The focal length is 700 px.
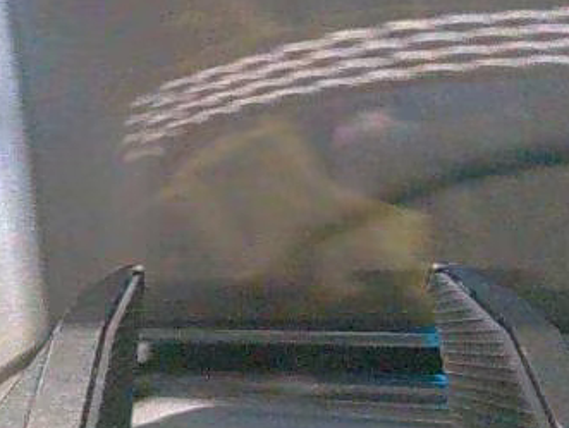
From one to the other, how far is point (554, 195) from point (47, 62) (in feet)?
0.895

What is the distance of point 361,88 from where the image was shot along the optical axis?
0.329m

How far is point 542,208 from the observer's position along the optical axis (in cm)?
30.9

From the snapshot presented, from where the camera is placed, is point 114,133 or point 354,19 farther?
point 114,133

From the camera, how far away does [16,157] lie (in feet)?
1.301

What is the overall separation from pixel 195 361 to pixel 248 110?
139mm

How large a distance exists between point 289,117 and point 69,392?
0.278m

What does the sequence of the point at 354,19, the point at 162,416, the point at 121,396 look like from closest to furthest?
the point at 121,396 < the point at 354,19 < the point at 162,416

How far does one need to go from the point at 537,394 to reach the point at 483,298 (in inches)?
0.78

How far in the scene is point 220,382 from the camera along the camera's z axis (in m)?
0.371

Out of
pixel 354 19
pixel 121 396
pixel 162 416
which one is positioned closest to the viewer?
pixel 121 396

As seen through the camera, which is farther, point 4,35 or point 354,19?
point 4,35

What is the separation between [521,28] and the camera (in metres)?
0.299

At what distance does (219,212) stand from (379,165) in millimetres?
89

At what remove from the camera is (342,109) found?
33.4cm

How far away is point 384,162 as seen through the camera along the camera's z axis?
33.2 centimetres

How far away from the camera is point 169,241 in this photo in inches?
14.91

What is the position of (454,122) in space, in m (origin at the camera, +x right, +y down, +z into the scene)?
(0.075, -0.041, 0.317)

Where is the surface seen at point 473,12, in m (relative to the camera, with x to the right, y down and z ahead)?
(0.081, -0.087, 0.305)

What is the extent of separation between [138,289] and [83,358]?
0.022 meters

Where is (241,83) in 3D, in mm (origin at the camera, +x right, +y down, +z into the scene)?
(-22, -67, 349)

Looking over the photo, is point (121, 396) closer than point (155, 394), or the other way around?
point (121, 396)

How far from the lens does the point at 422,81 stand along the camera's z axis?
31.9 centimetres
